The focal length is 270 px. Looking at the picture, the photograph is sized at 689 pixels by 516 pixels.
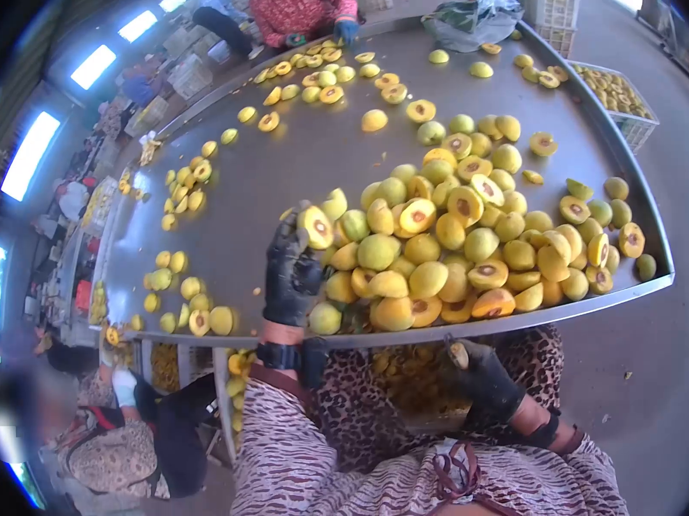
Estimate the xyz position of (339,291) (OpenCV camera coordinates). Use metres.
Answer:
(-0.009, 0.057, 0.456)

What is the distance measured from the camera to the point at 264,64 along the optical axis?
0.869 metres

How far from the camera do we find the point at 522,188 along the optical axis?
43.2cm

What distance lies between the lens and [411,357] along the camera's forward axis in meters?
0.595

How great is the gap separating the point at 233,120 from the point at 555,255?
106.1cm

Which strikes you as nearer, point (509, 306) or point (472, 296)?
point (509, 306)

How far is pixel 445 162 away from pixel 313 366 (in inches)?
16.47

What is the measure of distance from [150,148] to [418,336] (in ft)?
5.323

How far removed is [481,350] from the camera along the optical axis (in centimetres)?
30.1

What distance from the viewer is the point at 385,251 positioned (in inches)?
16.85

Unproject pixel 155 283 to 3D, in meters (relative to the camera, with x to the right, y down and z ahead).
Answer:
(-0.603, 0.076, 0.679)

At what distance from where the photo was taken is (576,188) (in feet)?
1.107

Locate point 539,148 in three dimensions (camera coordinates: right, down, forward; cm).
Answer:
(40.7, -23.8, 41.0)

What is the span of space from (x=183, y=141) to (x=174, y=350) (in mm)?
911

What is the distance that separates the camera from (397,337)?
396mm

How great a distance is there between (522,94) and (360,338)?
2.353 ft

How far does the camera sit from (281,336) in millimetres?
346

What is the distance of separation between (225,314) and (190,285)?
15.8cm

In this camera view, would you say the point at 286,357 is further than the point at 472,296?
No

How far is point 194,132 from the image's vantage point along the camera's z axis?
3.136 ft
